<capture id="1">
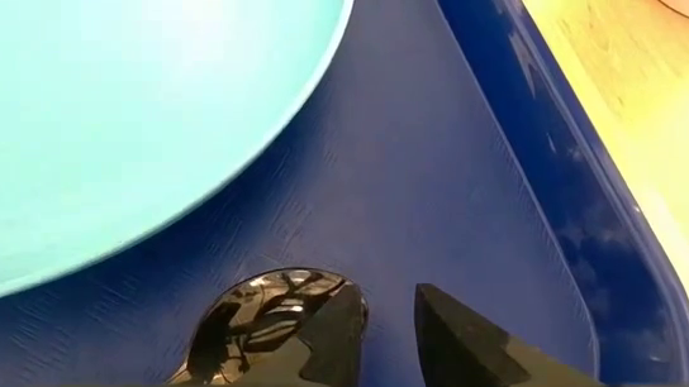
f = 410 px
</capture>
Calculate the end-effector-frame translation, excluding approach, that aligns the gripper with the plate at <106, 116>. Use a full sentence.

To aim the arm at the plate at <106, 116>, jog it 0.092m to the left and 0.044m up.

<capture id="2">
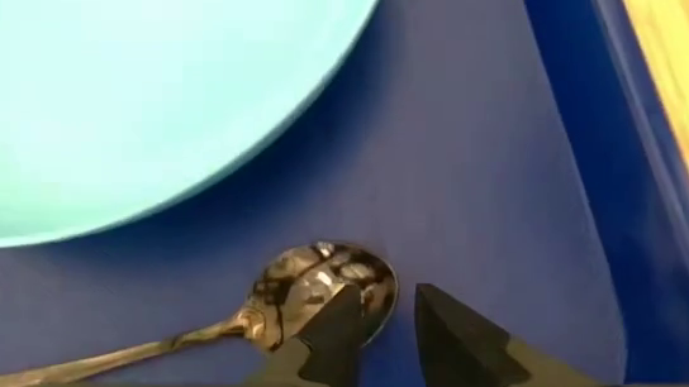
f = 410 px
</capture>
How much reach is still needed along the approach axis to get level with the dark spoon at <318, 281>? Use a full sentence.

Moving straight along its axis, the tool tip reaches the level of the dark spoon at <318, 281> after 0.023m.

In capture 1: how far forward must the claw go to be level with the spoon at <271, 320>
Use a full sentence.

The spoon at <271, 320> lies ahead of the gripper tips, along the gripper axis, by 0.008m.

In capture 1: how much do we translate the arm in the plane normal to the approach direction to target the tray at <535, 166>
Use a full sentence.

The end effector points straight at the tray at <535, 166> after shifting 0.062m to the right and 0.024m up.

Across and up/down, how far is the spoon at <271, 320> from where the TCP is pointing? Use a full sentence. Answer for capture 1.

Aligning the claw with the spoon at <271, 320> in the gripper frame takes 0.033m to the left and 0.012m down.

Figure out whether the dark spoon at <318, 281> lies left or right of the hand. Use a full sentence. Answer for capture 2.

With respect to the fingers, the dark spoon at <318, 281> is located on the left.

